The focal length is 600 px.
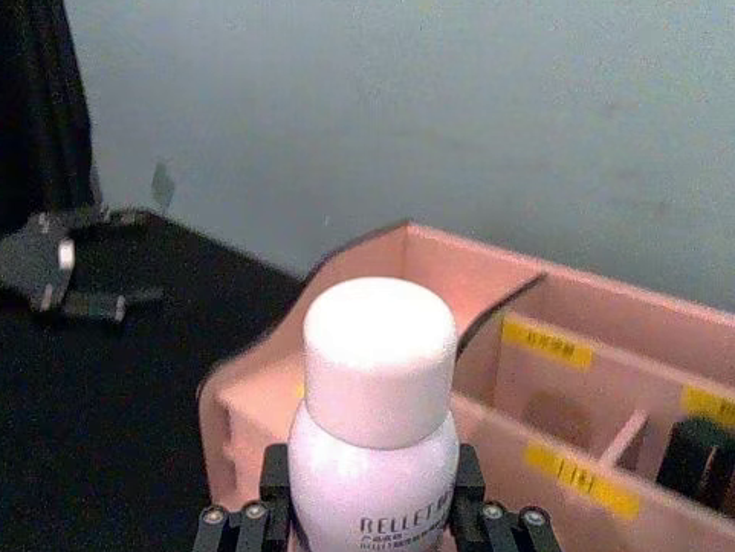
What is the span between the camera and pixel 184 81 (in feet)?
2.369

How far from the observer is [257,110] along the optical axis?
642mm

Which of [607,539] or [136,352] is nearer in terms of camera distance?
[607,539]

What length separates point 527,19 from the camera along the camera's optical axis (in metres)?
0.411

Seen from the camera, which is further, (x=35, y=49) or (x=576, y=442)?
(x=35, y=49)

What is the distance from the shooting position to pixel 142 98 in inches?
31.51

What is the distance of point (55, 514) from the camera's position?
0.355 m

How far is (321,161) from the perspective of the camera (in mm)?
598

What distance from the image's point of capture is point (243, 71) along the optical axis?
0.638 m

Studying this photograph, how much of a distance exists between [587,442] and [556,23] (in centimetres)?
26.5

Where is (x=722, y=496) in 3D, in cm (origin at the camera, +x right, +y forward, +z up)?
(14.7, 25.4, -9.1)

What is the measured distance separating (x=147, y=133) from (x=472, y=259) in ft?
1.949

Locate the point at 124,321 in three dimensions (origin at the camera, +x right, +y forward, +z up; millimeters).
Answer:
(-151, 366, -28)

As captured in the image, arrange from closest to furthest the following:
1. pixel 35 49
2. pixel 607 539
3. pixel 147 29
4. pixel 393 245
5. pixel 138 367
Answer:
pixel 607 539 → pixel 393 245 → pixel 138 367 → pixel 147 29 → pixel 35 49

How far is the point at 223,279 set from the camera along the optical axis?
672mm

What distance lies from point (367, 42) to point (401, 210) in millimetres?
147

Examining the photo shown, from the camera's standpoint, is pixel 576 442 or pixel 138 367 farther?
pixel 138 367

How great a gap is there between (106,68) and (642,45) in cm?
73.8

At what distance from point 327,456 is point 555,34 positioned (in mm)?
363

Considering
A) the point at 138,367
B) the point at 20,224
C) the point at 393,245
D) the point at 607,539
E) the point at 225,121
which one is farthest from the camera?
the point at 20,224

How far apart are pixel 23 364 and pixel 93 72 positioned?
0.540m

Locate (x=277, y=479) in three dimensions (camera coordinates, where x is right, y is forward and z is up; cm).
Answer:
(-2.2, 14.3, -4.9)

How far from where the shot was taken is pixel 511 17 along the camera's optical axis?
0.418 m
